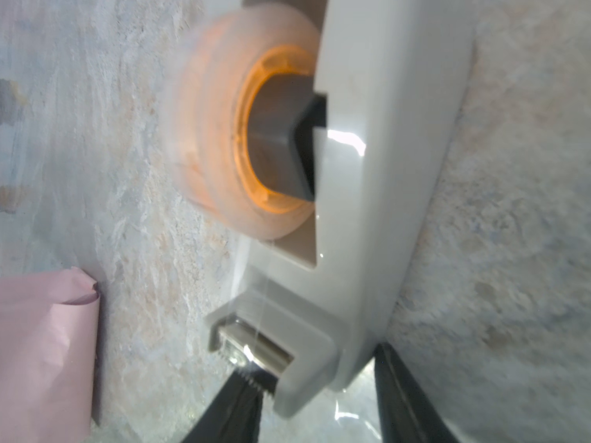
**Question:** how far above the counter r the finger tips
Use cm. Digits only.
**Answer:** 1.5

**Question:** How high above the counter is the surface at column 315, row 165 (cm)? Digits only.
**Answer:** 4.5

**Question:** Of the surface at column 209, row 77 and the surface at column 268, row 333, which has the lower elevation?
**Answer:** surface at column 268, row 333

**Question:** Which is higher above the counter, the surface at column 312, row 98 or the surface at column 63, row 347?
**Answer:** surface at column 312, row 98

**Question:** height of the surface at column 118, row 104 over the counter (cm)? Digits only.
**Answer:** 0.0

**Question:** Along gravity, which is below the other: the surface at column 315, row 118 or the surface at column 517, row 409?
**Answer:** surface at column 517, row 409

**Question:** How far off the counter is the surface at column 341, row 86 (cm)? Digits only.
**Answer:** 4.9

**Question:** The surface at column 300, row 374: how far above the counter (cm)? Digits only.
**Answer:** 4.0

